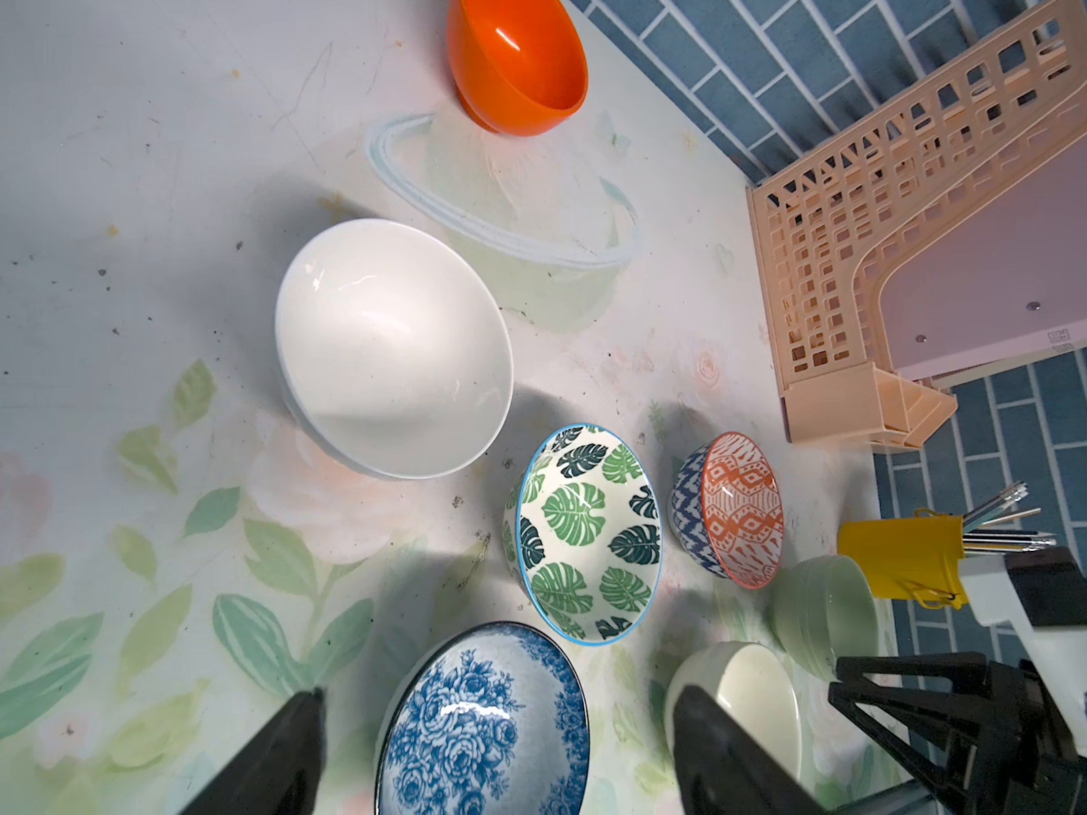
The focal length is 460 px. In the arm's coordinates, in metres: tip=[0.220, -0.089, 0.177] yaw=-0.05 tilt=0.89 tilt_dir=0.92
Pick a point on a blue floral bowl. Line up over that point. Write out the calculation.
Blue floral bowl: pixel (486, 727)
Where the gripper would land: (307, 610)
Offset right in the picture ≈ 0.097 m
Offset up in the picture ≈ -0.064 m
Picture right, in the arm's axes = (cos(yaw), sin(yaw)) = (cos(-0.05), sin(-0.05)) = (0.999, -0.050)
Picture up, in the arm's axes = (-sin(yaw), cos(yaw)) = (0.050, 0.999)
Move = offset right × picture right + offset up × picture up = 0.097 × (0.999, -0.050) + (-0.064) × (0.050, 0.999) = (0.094, -0.069) m
Goal = tip + move = (0.220, -0.089) + (0.094, -0.069) = (0.314, -0.158) m
Length of the move = √(0.094² + (-0.069)²) = 0.117 m
Lined up already (within 0.02 m)? 0.117 ≥ 0.02, so no
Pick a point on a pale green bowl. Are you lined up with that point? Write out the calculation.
Pale green bowl: pixel (825, 613)
Where the gripper would land: (307, 610)
Offset right in the picture ≈ 0.425 m
Offset up in the picture ≈ -0.026 m
Picture right, in the arm's axes = (cos(yaw), sin(yaw)) = (cos(-0.05), sin(-0.05)) = (0.999, -0.050)
Picture up, in the arm's axes = (-sin(yaw), cos(yaw)) = (0.050, 0.999)
Move = offset right × picture right + offset up × picture up = 0.425 × (0.999, -0.050) + (-0.026) × (0.050, 0.999) = (0.423, -0.047) m
Goal = tip + move = (0.220, -0.089) + (0.423, -0.047) = (0.643, -0.136) m
Length of the move = √(0.423² + (-0.047)²) = 0.426 m
Lined up (within 0.02 m)? 0.426 ≥ 0.02, so no
